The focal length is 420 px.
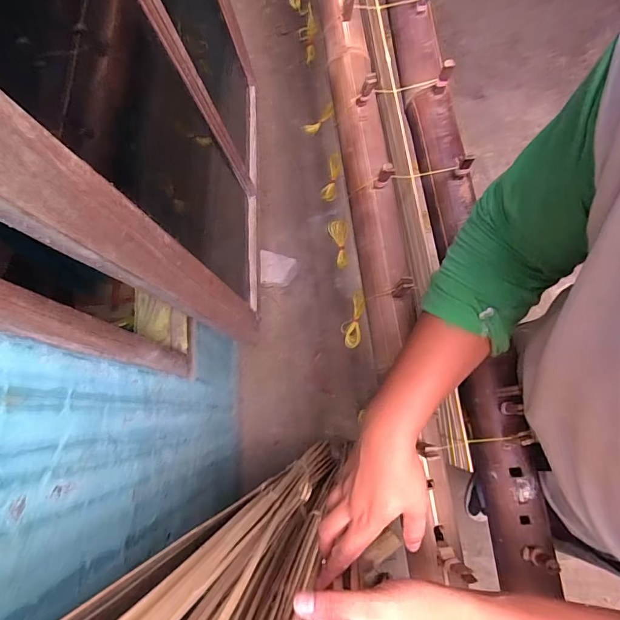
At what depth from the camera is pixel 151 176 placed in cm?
104.0

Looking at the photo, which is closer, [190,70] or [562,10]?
[190,70]

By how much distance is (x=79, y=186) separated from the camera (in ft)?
0.947

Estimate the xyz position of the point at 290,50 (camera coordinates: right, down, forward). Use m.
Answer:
(-0.080, -1.049, 1.690)

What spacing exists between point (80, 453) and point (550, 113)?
75.67 inches

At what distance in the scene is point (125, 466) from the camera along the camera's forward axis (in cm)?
51.1

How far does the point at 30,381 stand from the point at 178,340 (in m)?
0.452

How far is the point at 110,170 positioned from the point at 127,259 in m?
0.756

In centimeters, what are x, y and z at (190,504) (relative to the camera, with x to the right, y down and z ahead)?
(-21.4, 34.9, 75.1)

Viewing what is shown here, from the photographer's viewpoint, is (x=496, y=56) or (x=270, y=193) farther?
(x=496, y=56)

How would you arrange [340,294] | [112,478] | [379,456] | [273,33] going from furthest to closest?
[273,33]
[340,294]
[112,478]
[379,456]

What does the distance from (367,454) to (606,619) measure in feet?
0.716

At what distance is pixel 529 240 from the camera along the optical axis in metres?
0.357

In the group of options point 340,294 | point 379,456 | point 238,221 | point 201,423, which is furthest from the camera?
point 340,294

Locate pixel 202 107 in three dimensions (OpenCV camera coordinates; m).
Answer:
(-0.146, -0.277, 0.572)

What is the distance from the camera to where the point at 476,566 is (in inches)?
48.78

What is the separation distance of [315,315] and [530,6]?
1580 millimetres

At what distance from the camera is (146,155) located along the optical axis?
98.1 centimetres

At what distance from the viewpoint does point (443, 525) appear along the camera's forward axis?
0.494 metres

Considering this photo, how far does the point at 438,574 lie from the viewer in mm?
475

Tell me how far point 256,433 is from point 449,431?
2.941ft

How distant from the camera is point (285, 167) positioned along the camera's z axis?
153.4cm

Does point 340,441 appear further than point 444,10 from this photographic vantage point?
No
